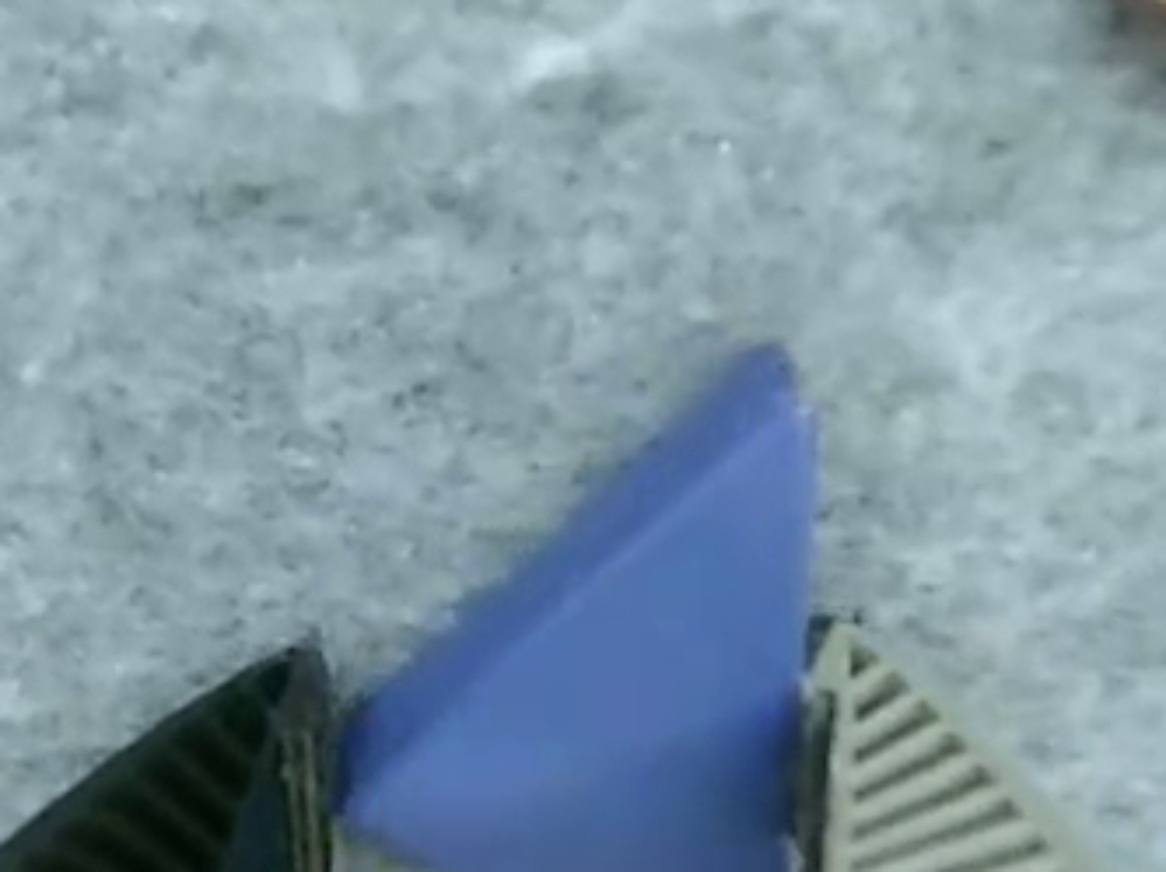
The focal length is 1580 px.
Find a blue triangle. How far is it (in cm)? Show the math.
Position in the image: (586, 751)
Opposite edges: (398, 678), (796, 703)
Apparent size = √((796 - 398)² + (703 - 678)²) = 399 px
Real size ≈ 2.9 cm
Distance from the camera = focal length · real size / apparent size = 1580 · 2.9 / 399 = 11.5 cm
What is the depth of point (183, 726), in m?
0.112
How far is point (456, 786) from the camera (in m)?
0.117
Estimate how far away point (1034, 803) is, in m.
0.100
